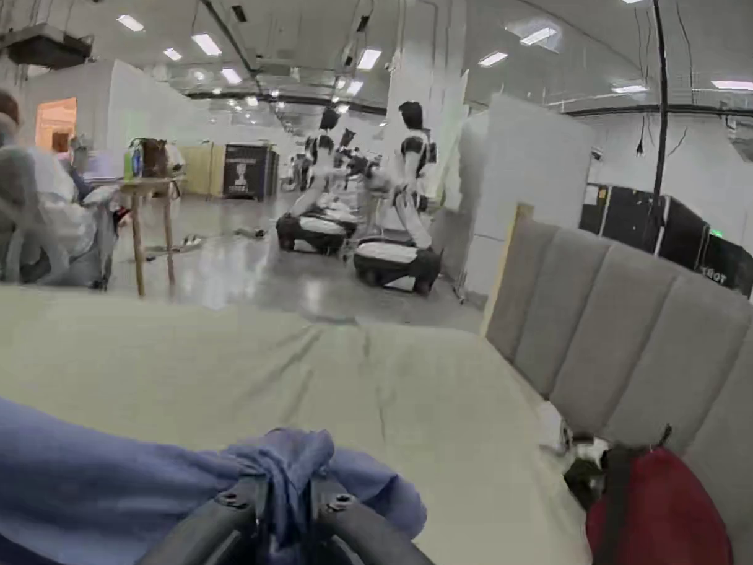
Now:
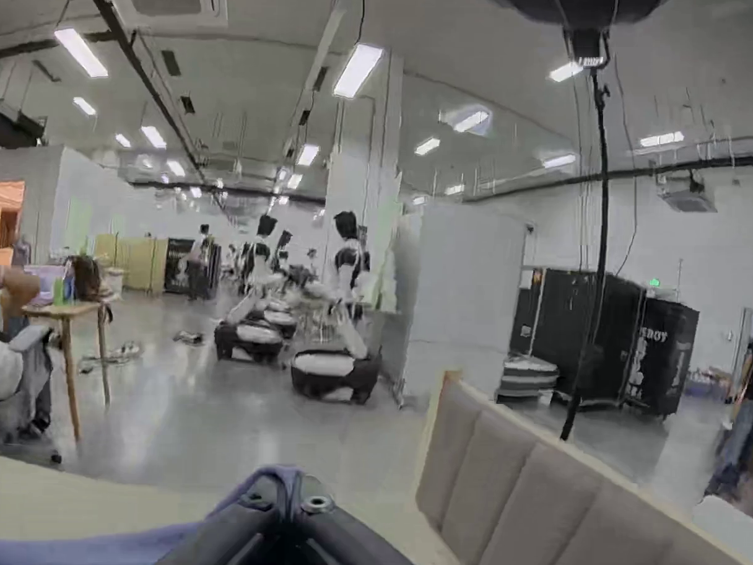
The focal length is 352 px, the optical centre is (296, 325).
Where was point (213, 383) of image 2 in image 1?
[276, 269]
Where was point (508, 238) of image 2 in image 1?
[576, 141]
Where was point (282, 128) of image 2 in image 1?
[340, 35]
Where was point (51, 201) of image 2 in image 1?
[105, 115]
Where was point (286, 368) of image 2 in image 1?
[348, 259]
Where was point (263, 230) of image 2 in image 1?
[326, 125]
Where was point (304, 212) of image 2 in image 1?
[365, 122]
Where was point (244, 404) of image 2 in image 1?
[307, 289]
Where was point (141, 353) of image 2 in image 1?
[203, 245]
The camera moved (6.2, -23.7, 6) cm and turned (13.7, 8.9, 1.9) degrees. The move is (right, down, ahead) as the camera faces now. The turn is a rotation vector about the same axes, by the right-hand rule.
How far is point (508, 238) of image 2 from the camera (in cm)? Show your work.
Match in image 1: (576, 141)
Lens distortion: too large to triangulate
Depth by eye ≈ 262.9 cm
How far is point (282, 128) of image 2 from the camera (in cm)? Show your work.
Match in image 1: (340, 35)
Lens distortion: too large to triangulate
Depth by eye ≈ 704.9 cm
